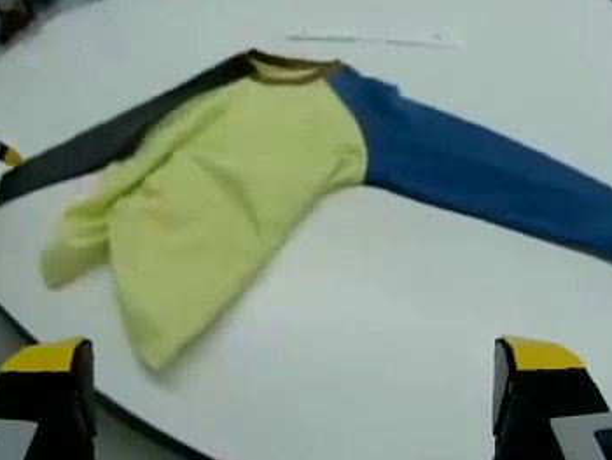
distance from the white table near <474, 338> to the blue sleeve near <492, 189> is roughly 0.14 metres
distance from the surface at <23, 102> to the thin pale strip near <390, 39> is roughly 0.84 metres
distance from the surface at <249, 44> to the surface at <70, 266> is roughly 0.47 metres
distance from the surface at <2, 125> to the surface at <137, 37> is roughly 0.40 metres
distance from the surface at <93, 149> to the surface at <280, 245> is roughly 0.34 metres
